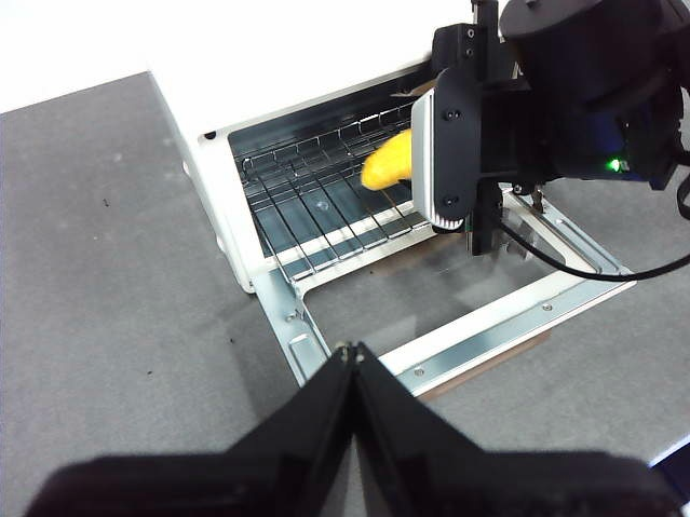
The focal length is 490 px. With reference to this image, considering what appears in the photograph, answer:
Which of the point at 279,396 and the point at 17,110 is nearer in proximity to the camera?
the point at 279,396

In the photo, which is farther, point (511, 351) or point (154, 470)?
point (511, 351)

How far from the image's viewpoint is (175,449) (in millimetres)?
384

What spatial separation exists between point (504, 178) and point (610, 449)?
23.0cm

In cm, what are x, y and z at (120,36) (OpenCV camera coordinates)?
(-31.6, -31.3, 69.9)

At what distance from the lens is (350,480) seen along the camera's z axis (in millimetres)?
367

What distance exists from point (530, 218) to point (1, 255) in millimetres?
548

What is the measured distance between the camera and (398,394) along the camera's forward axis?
0.320 feet

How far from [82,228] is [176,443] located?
0.936 feet

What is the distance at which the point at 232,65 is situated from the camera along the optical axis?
34.0 centimetres

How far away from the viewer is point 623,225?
49.0 centimetres

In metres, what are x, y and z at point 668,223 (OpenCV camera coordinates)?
(0.323, -0.035, 0.487)

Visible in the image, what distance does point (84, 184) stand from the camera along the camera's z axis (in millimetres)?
594

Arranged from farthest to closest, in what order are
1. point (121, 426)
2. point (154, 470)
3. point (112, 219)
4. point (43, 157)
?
point (43, 157) → point (112, 219) → point (121, 426) → point (154, 470)

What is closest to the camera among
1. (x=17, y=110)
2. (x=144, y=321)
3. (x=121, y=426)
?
(x=121, y=426)

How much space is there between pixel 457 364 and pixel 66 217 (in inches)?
18.14

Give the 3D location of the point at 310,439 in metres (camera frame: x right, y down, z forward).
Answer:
(-0.006, 0.030, 0.081)

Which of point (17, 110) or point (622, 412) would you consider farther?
point (17, 110)

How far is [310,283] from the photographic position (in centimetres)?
42.8

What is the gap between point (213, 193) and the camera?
1.133 ft

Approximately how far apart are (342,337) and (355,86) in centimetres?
21.4

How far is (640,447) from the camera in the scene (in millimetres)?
355

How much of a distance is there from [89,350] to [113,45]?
0.473m
